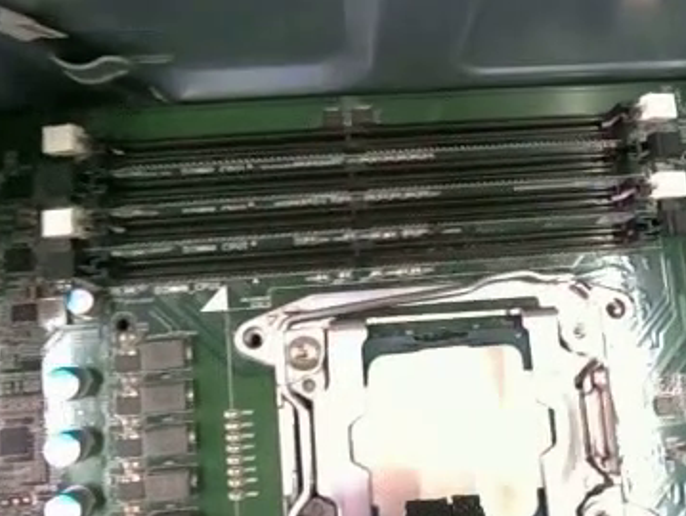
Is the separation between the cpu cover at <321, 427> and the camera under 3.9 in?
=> No.
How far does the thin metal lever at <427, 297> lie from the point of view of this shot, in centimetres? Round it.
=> 19 cm.
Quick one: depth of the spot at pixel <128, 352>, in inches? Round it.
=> 8 in.
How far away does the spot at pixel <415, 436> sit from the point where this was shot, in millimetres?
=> 183 mm.
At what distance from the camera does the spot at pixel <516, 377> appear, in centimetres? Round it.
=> 19 cm.
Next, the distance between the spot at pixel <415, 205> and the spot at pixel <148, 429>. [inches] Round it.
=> 3 in.
